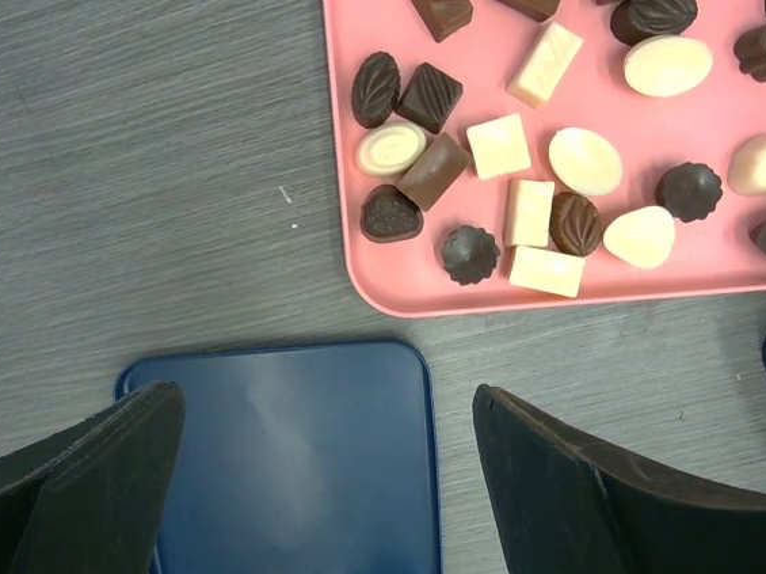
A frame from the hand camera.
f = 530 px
Input: Pretend the robot grabs the pink tray at column 700, row 125 and brings it to the blue lid at column 303, row 512. Does the gripper carry it left or right in the frame?
Output: left
Input: To land on the pink tray at column 700, row 125, should the blue lid at column 303, row 512 move up or down on screen?
Output: up
